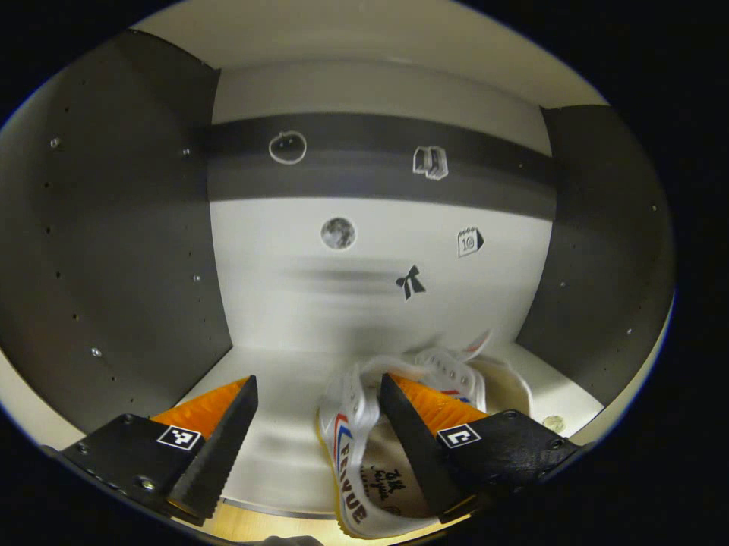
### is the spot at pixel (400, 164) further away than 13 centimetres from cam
Yes.

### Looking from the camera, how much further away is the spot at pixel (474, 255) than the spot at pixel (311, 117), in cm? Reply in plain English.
8.6 centimetres.

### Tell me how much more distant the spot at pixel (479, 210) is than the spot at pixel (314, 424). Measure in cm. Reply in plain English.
Close to 9.5 centimetres.

